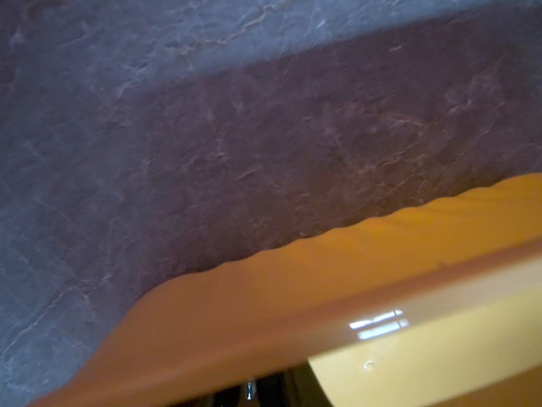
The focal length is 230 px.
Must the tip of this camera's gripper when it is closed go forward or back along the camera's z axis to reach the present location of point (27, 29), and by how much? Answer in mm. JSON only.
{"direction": "back", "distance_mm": 22}

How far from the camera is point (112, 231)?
0.090m

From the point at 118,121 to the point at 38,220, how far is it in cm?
5.1

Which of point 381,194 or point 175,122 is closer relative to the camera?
point 175,122

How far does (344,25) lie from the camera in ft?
0.307

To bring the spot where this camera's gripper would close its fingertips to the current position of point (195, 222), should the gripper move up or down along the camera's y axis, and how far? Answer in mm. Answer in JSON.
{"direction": "up", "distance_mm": 42}

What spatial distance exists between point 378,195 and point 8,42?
6.15 inches

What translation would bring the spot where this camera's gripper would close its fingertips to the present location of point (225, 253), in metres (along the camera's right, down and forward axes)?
(-0.011, -0.029, 0.006)

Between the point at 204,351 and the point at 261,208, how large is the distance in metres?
0.063

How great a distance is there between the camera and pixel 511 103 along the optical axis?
11.2 cm

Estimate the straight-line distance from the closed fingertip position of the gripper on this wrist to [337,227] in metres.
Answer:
0.057

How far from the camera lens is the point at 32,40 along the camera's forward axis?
0.244ft

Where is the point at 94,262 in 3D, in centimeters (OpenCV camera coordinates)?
(-7.6, 2.4, 9.1)

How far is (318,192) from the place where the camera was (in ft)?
0.340

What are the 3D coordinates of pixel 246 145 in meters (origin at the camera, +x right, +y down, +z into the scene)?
(-0.011, -0.023, 0.094)

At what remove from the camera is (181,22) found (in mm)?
83

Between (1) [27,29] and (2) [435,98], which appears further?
(2) [435,98]

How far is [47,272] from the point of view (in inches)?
3.47

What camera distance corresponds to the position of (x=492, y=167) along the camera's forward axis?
11.6cm

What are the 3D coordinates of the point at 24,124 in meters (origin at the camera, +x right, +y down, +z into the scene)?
(-0.094, -0.028, 0.078)

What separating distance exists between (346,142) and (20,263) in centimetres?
14.6

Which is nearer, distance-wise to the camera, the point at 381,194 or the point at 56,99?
the point at 56,99

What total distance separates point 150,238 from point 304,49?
96mm

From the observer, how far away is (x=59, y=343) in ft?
0.309

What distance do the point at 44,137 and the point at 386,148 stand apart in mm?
141
